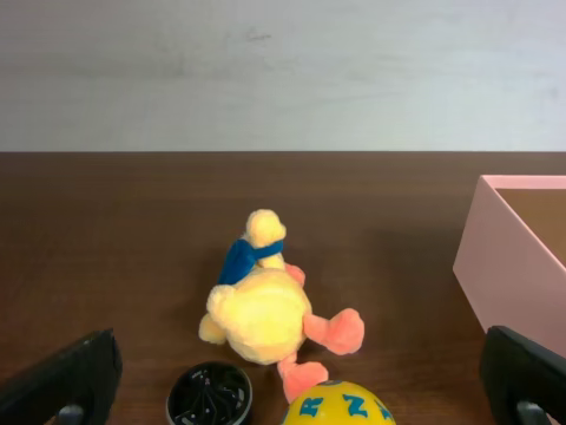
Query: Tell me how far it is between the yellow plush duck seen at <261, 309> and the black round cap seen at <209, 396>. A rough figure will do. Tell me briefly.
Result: Approximately 6 cm.
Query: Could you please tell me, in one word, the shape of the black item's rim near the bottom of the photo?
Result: Round
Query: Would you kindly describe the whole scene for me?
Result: A yellow plush toy with orange feet and a blue piece of fabric lies on a dark brown surface, with a round black item and a yellow ball with blue lettering nearby. Part of a pink box is visible on the right, and a pale wall or panel is behind. Two dark gripper fingers show at the lower left and right edges.
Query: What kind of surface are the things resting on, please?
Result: A dark brown, wood-like surface
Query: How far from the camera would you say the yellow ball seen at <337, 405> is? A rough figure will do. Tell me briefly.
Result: Roughly 19 cm.
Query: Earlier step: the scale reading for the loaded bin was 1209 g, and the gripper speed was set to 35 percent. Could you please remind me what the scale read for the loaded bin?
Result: 1209 g
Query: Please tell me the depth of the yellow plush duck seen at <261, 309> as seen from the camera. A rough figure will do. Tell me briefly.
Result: Roughly 26 cm from the viewpoint.
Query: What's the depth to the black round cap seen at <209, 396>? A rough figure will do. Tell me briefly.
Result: Somewhere near 23 cm.
